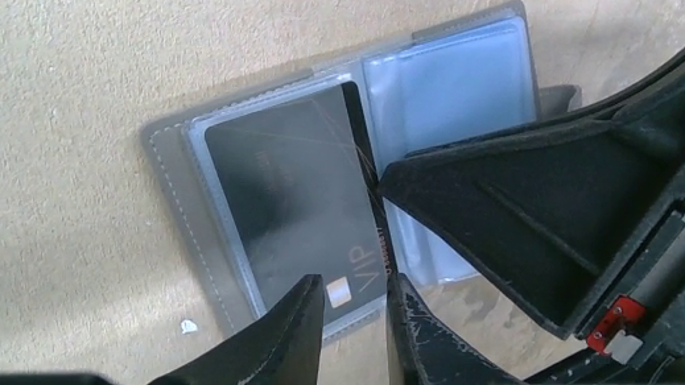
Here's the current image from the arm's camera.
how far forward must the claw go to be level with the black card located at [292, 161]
Looks like 4.3 cm.
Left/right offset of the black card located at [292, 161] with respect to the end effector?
2.2 cm left, roughly.
